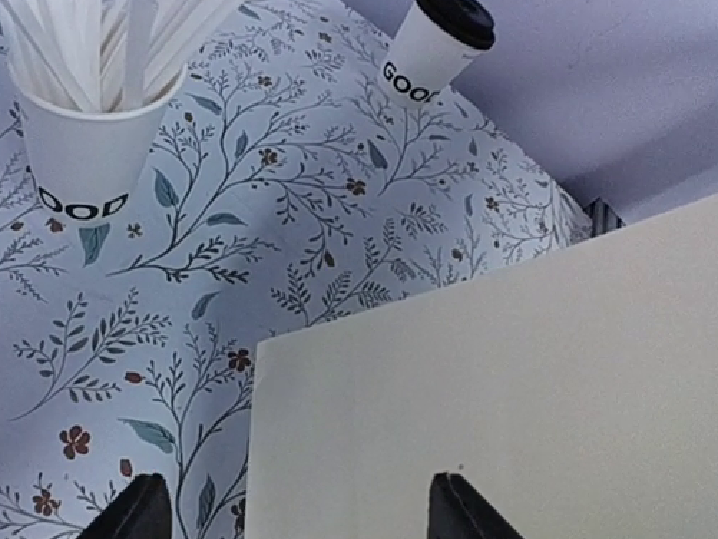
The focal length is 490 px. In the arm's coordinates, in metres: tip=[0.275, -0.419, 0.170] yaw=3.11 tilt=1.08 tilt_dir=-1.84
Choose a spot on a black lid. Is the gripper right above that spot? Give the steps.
Black lid: pixel (450, 7)
Going straight down, the gripper lands at: (171, 517)
Offset right in the picture ~ 0.163 m
Offset up in the picture ~ 0.391 m
Picture right, in the arm's axes = (cos(yaw), sin(yaw)) = (cos(3.11), sin(3.11)) = (-1.000, 0.032)
Picture up, in the arm's axes = (-sin(yaw), cos(yaw)) = (-0.032, -1.000)
Move = offset right * picture right + offset up * picture up = 0.163 * (-1.000, 0.032) + 0.391 * (-0.032, -1.000) = (-0.176, -0.386) m
New position = tip + move = (0.275, -0.419) + (-0.176, -0.386) = (0.099, -0.805) m
Length of the move = sqrt((-0.176)**2 + (-0.386)**2) = 0.424 m
Lined up (within 0.02 m)? 0.424 >= 0.02, so no
